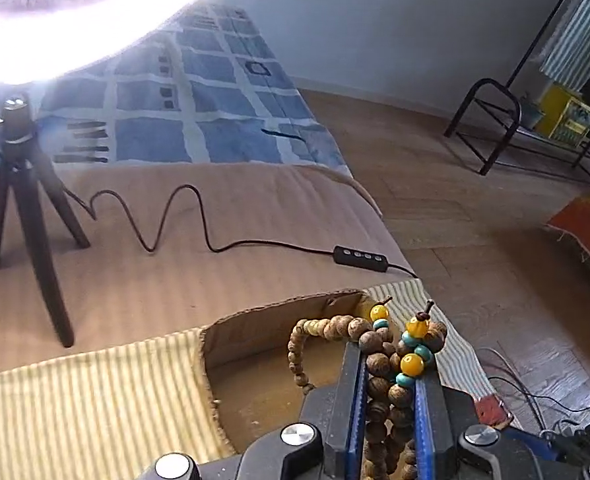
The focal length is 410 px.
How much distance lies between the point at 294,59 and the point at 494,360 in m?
1.399

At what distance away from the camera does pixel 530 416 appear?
0.775 m

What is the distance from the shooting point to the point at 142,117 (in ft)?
2.042

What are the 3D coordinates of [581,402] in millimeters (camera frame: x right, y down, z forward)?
(765, 455, 847)

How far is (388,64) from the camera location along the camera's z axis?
1.765m

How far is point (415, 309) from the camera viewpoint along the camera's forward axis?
466 millimetres

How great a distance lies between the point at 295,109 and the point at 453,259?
667mm

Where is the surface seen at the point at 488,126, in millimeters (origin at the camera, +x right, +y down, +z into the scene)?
(1097, -677, 2107)

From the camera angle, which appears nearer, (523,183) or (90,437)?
(90,437)

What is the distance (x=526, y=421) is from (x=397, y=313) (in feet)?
2.018

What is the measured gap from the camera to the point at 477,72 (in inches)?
75.39

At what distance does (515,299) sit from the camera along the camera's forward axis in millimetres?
1099

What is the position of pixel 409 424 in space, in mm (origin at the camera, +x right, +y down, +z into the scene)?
(30, 51, 102)

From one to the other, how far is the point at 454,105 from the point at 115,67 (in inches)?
73.20

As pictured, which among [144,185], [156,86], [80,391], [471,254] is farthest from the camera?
[471,254]

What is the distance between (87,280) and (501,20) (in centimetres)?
214.3

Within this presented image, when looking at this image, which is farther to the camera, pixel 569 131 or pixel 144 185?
pixel 569 131

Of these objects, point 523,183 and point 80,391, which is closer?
point 80,391

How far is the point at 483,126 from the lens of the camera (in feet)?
6.880

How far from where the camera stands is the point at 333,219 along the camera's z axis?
1.804ft

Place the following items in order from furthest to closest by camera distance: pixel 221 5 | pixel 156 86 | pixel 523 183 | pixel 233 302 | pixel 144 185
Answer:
1. pixel 523 183
2. pixel 221 5
3. pixel 156 86
4. pixel 144 185
5. pixel 233 302

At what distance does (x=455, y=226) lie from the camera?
128.9cm

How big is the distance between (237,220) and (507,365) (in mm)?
788
